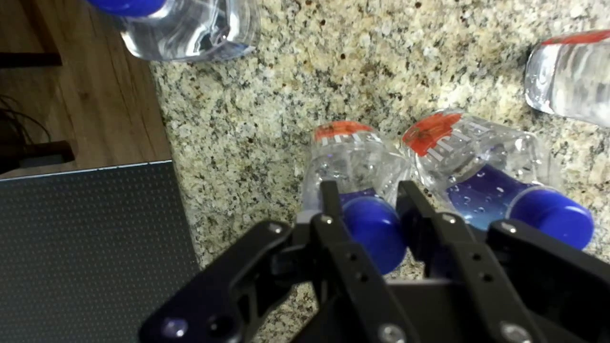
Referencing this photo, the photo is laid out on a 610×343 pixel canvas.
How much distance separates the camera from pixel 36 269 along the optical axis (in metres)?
1.398

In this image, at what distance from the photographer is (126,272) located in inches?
54.84

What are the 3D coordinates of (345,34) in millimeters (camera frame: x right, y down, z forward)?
(33, -121, 306)

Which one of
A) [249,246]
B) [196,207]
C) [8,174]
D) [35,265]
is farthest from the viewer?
[35,265]

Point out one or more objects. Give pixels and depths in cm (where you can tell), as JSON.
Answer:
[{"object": "reddish label", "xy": [581, 38], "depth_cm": 25.2}, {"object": "blue back label", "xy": [484, 188], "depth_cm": 20.5}, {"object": "red-flowered label", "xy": [344, 129]}, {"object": "speckled tan stone table", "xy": [248, 109], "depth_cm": 32.8}, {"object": "blue cap", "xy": [130, 5]}]

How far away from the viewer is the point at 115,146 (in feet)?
4.061

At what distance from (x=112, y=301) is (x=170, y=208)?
507mm

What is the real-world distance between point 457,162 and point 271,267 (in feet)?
0.499

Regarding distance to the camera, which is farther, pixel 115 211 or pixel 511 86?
pixel 115 211

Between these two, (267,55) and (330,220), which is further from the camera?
(267,55)

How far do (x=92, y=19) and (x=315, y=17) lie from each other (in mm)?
1110

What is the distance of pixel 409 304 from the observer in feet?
0.291

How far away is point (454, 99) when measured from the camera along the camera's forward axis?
32.1cm

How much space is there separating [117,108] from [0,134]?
0.438m

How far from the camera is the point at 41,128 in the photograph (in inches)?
48.21

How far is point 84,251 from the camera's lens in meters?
1.370

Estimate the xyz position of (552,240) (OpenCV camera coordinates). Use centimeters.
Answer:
(7.9, 2.2, 11.3)

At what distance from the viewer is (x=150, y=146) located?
1234 millimetres
